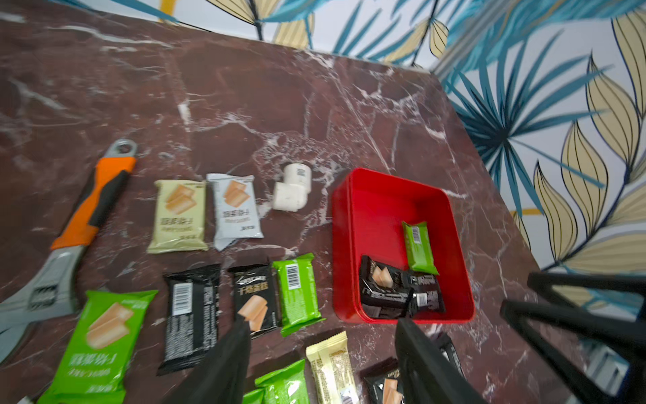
Prompt: how far till the fingertips are even with the wrench located at (96,195)
Response: 14.1cm from the fingertips.

Prompt: I need to center on the wrench located at (96,195). Shift left or right?
Response: From what I can see, left.

